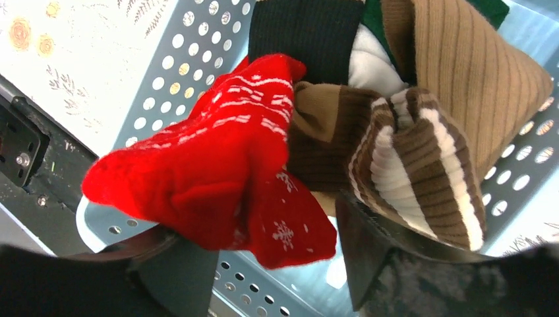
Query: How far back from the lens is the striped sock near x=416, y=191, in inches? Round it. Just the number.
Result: 5
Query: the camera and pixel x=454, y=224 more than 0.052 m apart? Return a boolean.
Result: true
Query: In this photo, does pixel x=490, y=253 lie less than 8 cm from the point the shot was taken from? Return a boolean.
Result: false
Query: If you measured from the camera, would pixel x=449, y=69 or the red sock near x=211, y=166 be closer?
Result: red sock near x=211, y=166
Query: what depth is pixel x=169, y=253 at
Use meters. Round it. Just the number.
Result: 0.08
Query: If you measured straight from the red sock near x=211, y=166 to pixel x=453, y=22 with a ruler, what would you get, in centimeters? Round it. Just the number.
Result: 12
